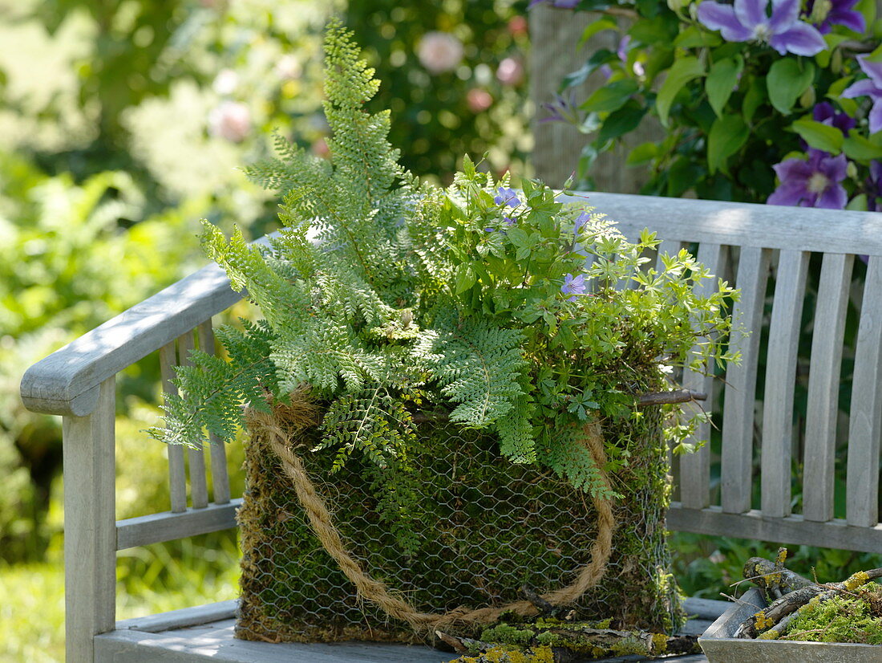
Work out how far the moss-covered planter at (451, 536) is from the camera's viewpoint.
About 137.4 centimetres.
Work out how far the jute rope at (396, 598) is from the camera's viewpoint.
About 138.0 centimetres.
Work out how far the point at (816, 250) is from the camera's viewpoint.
About 153.9 centimetres.
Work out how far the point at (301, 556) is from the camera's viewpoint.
About 140.4 centimetres.
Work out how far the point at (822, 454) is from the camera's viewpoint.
About 152.5 centimetres.
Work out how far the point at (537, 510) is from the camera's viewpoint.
About 137.3 centimetres.
